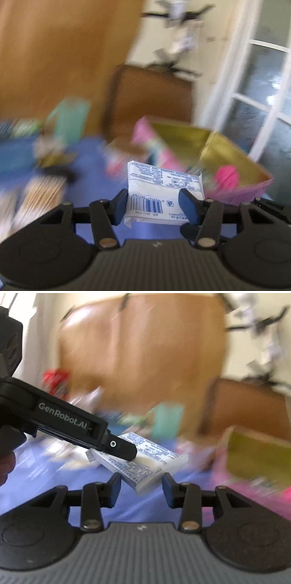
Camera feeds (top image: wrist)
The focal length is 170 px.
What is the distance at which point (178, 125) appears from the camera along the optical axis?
0.557 meters

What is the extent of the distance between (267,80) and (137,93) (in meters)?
0.526

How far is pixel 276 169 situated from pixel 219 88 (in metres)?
0.433

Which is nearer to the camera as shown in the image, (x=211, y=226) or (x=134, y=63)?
(x=211, y=226)

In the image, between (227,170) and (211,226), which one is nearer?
(211,226)

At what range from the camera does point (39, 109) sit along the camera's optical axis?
16.83 inches

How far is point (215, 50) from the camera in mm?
607

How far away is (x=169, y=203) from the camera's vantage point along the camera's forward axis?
0.144m

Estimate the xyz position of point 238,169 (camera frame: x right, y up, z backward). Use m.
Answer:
(0.303, -0.077, -0.482)

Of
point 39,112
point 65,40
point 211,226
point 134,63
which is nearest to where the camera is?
point 211,226

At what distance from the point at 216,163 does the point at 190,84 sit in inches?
12.68

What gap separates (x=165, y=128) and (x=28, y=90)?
457 millimetres

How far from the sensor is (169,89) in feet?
1.878

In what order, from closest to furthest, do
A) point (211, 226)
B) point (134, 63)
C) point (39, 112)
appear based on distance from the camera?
point (211, 226)
point (39, 112)
point (134, 63)

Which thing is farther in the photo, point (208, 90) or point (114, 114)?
point (208, 90)

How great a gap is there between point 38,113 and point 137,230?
442 millimetres

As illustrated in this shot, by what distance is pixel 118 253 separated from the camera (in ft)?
0.171

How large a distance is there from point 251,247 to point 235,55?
0.810 metres

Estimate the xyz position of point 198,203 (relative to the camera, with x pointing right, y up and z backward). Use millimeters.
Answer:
(35, -38, -101)

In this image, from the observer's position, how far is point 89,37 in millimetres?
389

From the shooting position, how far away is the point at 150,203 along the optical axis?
0.460ft

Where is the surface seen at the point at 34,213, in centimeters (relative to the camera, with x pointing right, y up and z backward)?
(-15.1, -8.8, -17.4)

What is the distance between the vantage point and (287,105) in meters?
0.418
